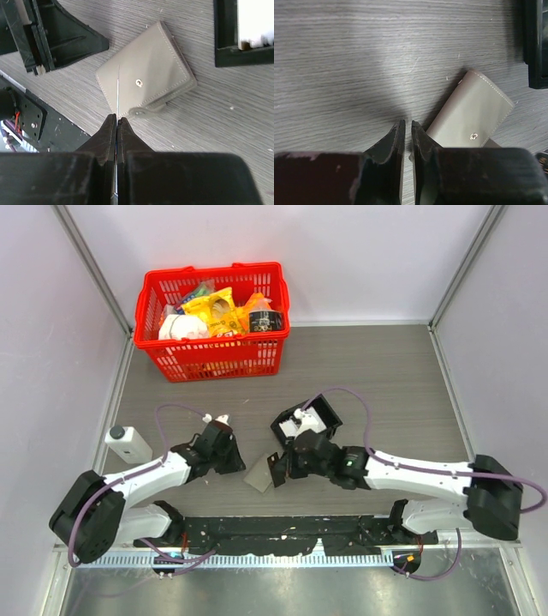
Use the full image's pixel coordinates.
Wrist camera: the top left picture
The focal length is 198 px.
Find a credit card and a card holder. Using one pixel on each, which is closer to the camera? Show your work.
Credit card: pixel (118, 85), depth ≈ 23.6 cm
Card holder: pixel (146, 77), depth ≈ 21.4 cm
Depths: 21.4 < 23.6
Closer to the camera: card holder
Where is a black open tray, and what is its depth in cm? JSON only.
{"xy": [225, 23], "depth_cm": 15.3}
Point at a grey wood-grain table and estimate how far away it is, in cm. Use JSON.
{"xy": [220, 118], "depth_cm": 19.9}
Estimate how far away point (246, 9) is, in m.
0.13
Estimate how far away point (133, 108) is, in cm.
22.4
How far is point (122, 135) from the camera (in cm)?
10.3
